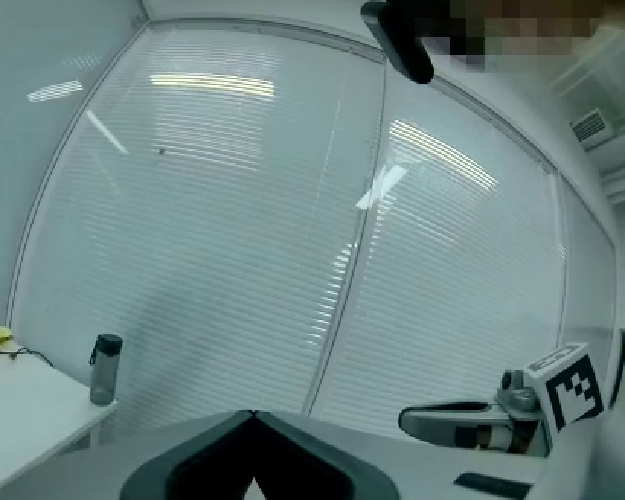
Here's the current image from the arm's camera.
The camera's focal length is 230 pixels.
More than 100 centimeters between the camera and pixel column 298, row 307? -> No
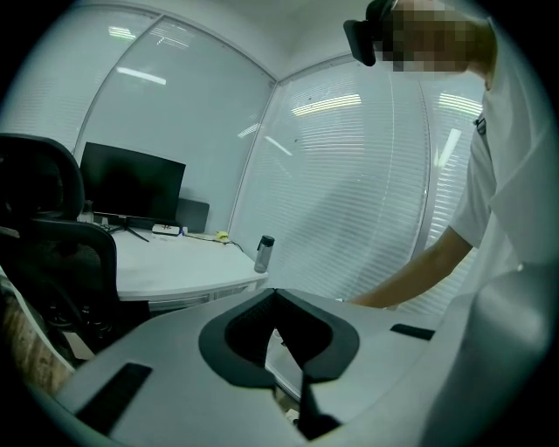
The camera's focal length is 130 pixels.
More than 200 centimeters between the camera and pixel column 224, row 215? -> No
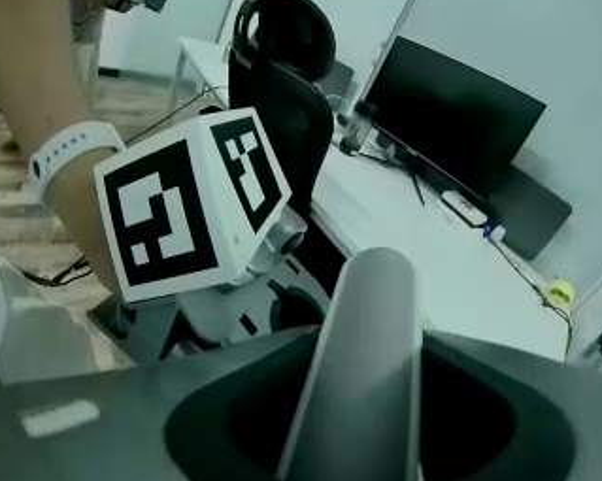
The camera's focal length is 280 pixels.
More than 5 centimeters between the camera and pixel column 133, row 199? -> Yes
